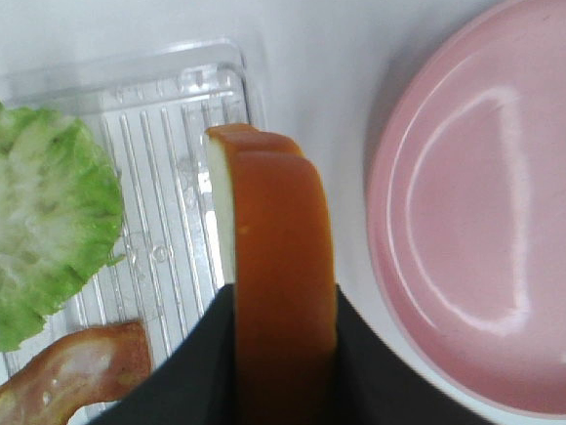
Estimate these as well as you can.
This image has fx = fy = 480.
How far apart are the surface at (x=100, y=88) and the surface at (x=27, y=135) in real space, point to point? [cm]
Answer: 5.2 centimetres
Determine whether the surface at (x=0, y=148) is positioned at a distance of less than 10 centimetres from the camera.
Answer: no
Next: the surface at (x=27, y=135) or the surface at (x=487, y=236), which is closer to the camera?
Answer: the surface at (x=27, y=135)
